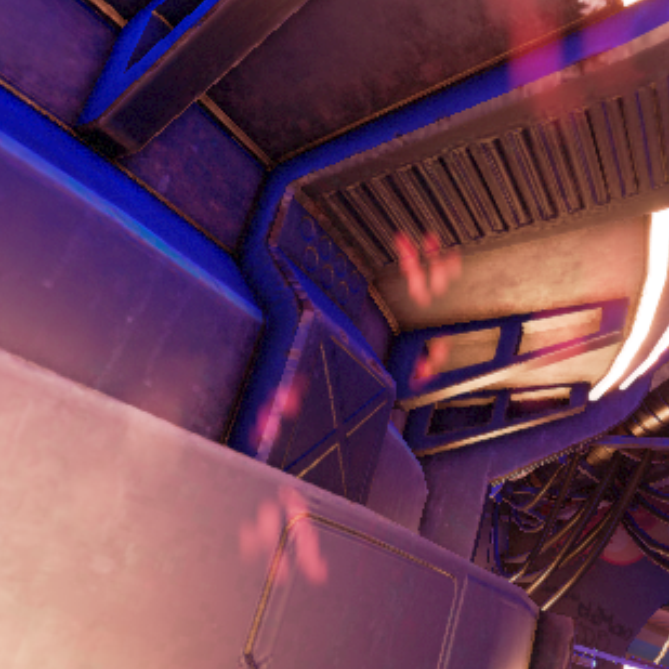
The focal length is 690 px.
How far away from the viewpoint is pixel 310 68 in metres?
1.45

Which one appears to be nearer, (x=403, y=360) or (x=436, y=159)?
(x=436, y=159)

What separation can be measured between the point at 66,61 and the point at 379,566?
1.05 metres

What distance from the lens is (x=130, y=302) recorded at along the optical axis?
3.94 ft

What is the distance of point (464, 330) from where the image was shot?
2.34m

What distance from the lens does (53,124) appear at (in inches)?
50.1

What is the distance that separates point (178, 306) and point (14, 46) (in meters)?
0.51

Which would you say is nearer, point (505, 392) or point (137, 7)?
point (137, 7)

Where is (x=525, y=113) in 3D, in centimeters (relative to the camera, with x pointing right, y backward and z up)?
(39, -141, 44)

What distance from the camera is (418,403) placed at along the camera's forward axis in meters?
2.34

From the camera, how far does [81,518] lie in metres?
0.78

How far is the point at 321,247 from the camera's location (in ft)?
5.65

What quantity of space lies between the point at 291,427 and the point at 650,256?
4.08ft

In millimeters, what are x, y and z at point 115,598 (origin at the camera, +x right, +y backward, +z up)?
(-254, -802, -311)

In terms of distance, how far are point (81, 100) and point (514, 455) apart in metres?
2.40

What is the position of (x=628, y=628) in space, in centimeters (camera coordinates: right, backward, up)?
(865, -1934, -866)

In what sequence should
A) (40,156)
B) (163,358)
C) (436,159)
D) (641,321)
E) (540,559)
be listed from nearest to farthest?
1. (40,156)
2. (163,358)
3. (436,159)
4. (641,321)
5. (540,559)

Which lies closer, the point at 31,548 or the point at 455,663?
the point at 31,548

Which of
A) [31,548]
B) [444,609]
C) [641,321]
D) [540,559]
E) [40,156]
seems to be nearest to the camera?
[31,548]

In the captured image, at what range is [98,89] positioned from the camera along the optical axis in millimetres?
1316

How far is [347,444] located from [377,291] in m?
0.73

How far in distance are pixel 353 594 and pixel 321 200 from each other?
0.94 m

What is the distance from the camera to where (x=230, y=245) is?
159 centimetres
